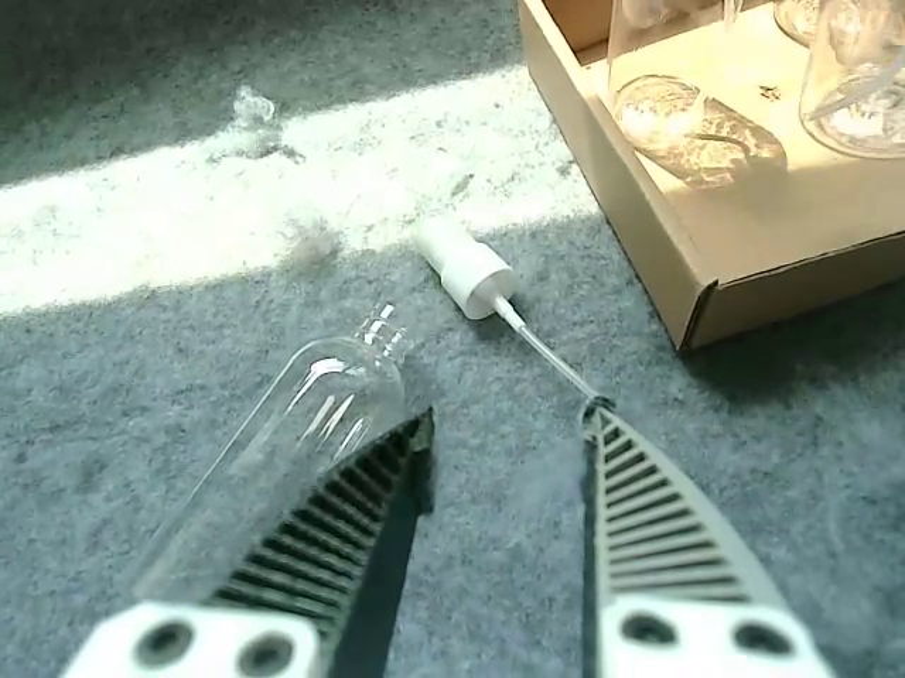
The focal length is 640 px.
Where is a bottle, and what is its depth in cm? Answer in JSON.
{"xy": [337, 396], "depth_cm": 22.7}
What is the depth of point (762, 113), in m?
0.250
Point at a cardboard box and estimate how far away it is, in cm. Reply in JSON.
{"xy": [799, 229], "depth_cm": 22.7}
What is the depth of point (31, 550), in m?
0.220
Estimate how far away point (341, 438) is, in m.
0.219
